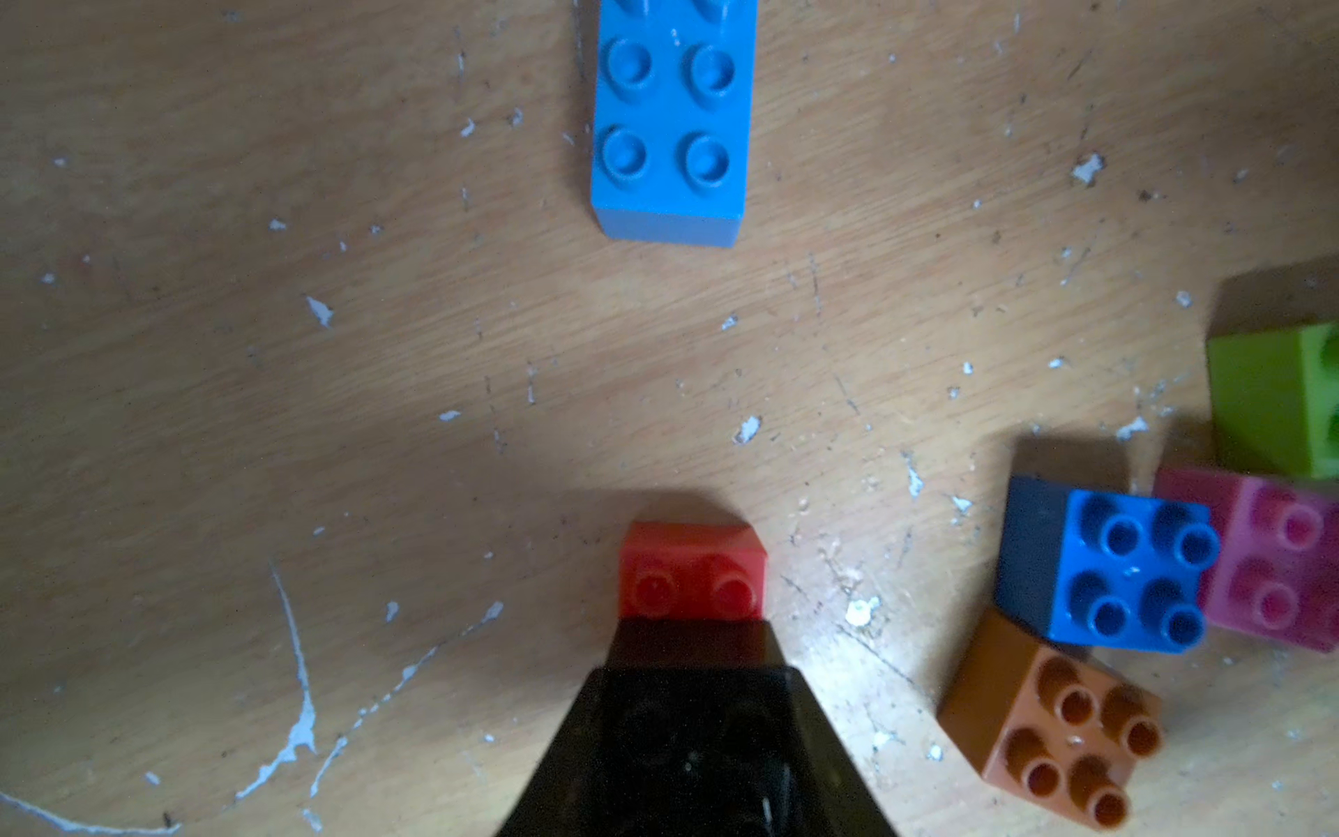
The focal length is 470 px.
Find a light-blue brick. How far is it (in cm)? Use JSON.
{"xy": [669, 124], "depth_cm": 9.1}
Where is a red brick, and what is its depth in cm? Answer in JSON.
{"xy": [692, 572], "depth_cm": 9.9}
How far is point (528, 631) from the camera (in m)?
0.117
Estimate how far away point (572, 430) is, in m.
0.114
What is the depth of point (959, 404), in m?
0.117
